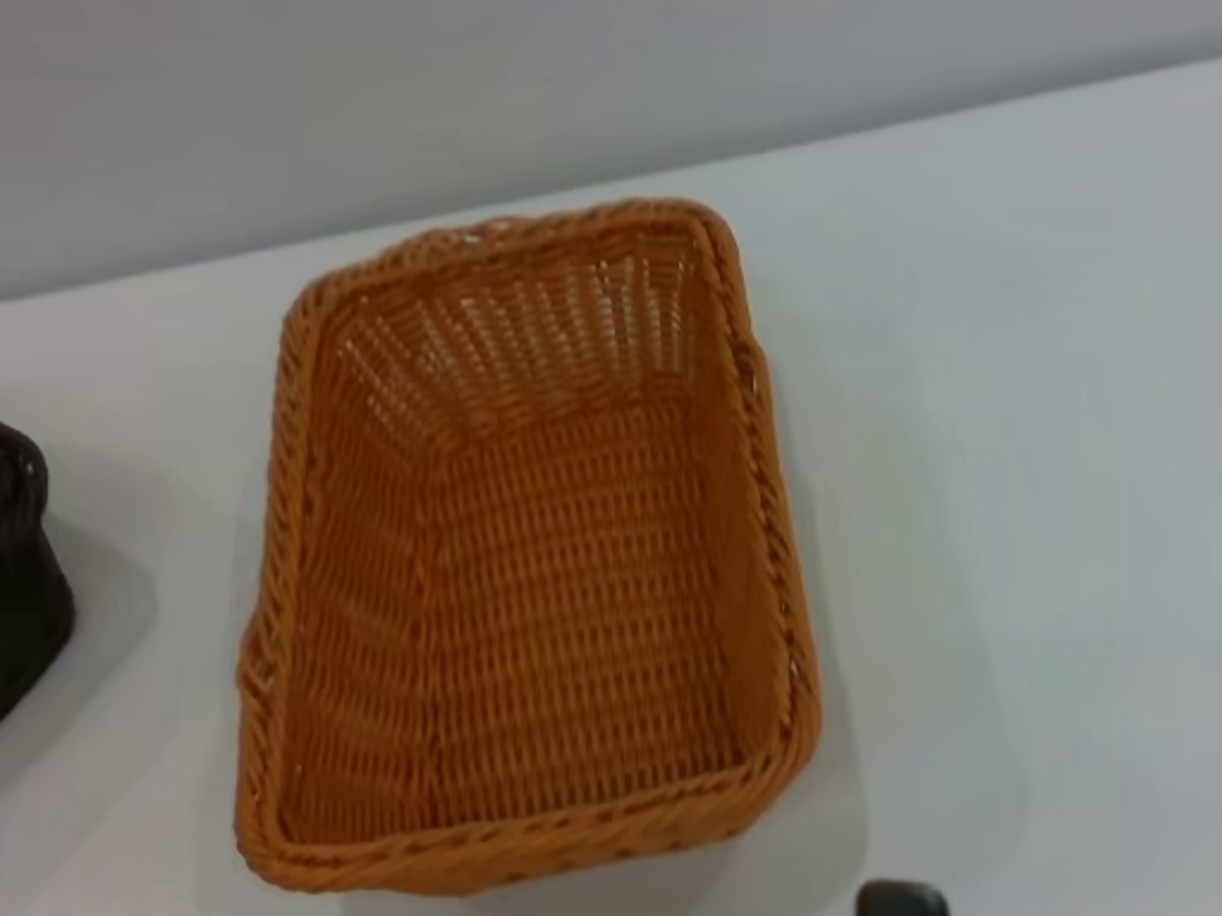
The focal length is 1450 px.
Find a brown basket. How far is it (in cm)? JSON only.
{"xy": [529, 658], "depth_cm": 61.7}
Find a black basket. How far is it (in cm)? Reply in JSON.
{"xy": [34, 591], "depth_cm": 64.1}
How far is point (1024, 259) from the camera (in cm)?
69.6
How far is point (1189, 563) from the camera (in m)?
0.58
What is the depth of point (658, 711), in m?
0.59
